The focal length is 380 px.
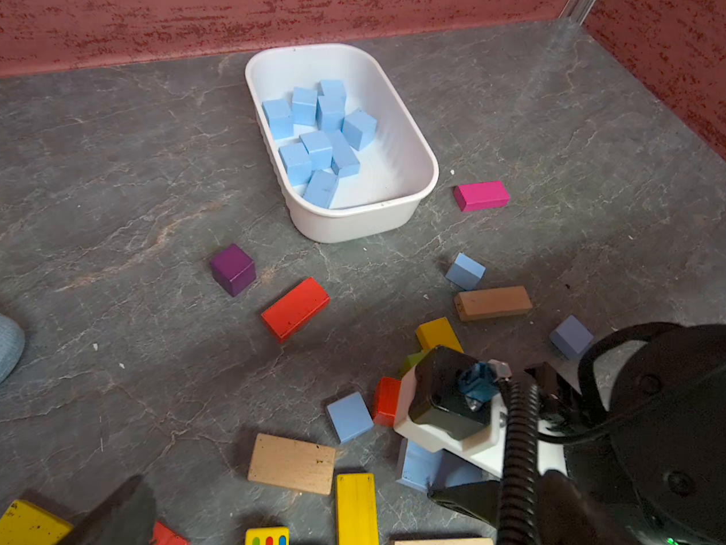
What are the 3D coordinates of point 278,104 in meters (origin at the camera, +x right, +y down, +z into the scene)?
(-0.103, -0.189, 0.459)

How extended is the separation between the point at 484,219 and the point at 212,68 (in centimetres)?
40.9

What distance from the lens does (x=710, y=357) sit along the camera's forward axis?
0.419ft

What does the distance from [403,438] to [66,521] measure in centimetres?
25.2

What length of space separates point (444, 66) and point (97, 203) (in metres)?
0.52

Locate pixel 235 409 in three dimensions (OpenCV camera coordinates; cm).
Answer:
(-10.6, 10.6, 31.4)

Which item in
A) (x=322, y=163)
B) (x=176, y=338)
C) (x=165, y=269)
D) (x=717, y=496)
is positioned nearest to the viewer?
(x=717, y=496)

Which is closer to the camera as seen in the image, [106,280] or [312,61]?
[106,280]

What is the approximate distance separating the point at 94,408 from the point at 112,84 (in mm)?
383

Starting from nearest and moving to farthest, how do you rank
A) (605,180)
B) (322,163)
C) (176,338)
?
1. (176,338)
2. (322,163)
3. (605,180)

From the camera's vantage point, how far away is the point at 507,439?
0.420ft

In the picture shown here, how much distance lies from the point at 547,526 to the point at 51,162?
51.7 cm

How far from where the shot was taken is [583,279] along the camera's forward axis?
0.45 meters

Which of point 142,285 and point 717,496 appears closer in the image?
point 717,496

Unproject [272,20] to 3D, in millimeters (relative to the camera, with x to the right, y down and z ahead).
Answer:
(-134, -344, 558)

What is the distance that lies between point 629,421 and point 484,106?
538 millimetres

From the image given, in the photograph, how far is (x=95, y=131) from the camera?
431 mm

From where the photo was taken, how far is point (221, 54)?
560mm

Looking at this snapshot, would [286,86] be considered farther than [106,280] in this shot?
Yes

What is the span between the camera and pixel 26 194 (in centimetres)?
37.5

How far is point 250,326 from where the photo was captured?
0.35 metres

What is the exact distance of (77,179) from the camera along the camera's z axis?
0.40 meters

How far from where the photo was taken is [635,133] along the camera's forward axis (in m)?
0.62
